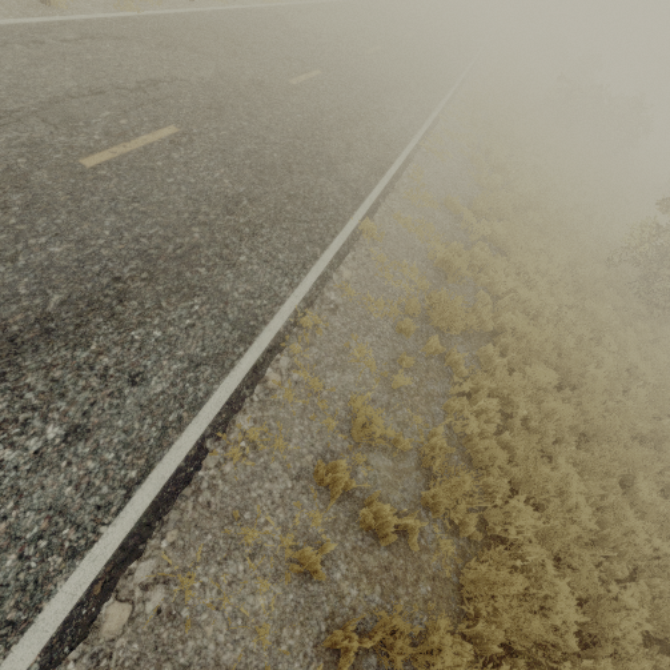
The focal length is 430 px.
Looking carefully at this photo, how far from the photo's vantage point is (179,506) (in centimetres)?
424

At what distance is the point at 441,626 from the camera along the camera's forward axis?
13.8ft

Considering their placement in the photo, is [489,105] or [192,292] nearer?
[192,292]

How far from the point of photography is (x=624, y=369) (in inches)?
396

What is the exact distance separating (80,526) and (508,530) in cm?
495

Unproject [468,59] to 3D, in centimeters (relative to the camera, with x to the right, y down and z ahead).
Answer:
(854, -1773, 2745)

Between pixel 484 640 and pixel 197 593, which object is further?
pixel 484 640

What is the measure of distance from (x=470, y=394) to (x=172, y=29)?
11142 mm

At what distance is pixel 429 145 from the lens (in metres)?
13.8

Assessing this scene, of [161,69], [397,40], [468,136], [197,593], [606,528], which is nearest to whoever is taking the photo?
[197,593]

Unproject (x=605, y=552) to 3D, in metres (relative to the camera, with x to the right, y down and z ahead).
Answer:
(4.07, 3.27, 6.47)

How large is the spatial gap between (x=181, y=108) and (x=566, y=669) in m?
10.6

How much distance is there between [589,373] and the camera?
9.02 meters

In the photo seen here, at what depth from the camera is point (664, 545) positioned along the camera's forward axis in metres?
6.79

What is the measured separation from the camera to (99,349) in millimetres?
4646

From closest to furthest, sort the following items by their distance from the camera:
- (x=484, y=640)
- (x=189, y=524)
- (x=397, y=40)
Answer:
1. (x=189, y=524)
2. (x=484, y=640)
3. (x=397, y=40)

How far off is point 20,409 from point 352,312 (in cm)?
478

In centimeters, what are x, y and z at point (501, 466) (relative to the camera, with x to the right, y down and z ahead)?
(246, 196, 634)

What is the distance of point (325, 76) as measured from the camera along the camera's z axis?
517 inches

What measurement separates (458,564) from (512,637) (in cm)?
88

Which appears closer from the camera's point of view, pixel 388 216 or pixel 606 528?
pixel 606 528

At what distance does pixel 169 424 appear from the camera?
14.9 feet
